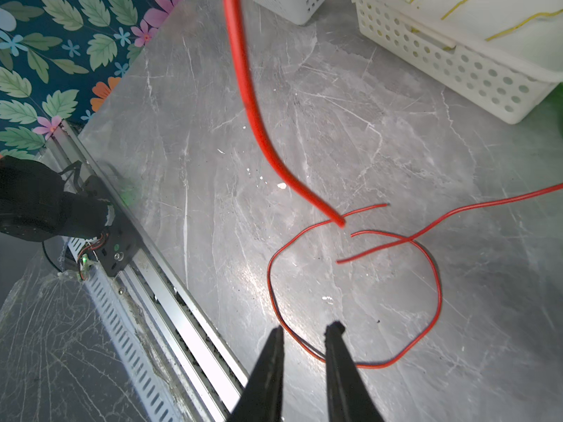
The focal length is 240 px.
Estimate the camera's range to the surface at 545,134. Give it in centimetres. I'd say 22.4 centimetres.
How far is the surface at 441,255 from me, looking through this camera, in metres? 0.237 metres from the camera.
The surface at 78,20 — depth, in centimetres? Around 51.2 centimetres.
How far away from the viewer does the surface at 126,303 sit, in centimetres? Somewhere near 37.8 centimetres.
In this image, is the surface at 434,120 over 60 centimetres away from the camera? nope
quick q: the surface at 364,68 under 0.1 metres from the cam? nope
